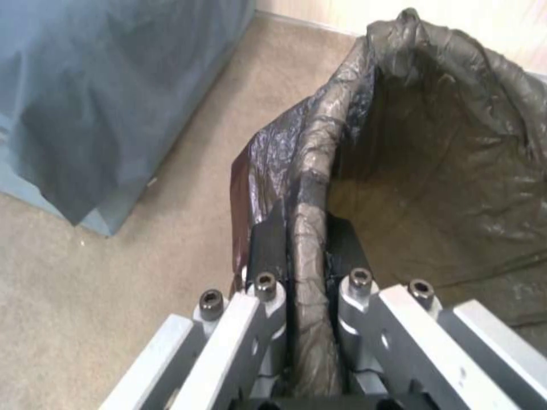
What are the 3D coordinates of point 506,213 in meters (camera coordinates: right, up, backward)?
(0.160, -0.002, -0.189)

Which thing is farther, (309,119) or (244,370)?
(309,119)

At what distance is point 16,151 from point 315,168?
0.342 m

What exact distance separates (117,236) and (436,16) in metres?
0.947

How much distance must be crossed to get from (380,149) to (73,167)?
1.181 feet

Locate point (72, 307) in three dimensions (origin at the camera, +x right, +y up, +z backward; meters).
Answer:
(-0.331, -0.122, -0.459)

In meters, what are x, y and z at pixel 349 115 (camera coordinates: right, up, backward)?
(0.041, 0.038, -0.150)

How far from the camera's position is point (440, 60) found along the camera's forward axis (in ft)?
0.533

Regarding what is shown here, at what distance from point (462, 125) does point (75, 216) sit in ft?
1.489

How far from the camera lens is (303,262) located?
106 millimetres

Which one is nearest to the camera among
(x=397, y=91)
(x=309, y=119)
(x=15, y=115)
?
(x=309, y=119)

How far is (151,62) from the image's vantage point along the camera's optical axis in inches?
16.38

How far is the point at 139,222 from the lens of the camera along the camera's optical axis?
545mm

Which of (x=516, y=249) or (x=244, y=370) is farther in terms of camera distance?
(x=516, y=249)

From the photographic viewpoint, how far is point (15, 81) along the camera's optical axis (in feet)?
0.950

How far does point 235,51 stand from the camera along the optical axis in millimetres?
823

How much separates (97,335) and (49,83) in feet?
0.958

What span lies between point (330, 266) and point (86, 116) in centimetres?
35.0

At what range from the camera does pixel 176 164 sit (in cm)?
60.6

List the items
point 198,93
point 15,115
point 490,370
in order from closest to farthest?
1. point 490,370
2. point 15,115
3. point 198,93

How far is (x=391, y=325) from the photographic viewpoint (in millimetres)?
81

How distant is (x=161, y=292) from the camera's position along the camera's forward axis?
1.580ft

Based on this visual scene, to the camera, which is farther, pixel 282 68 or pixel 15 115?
pixel 282 68
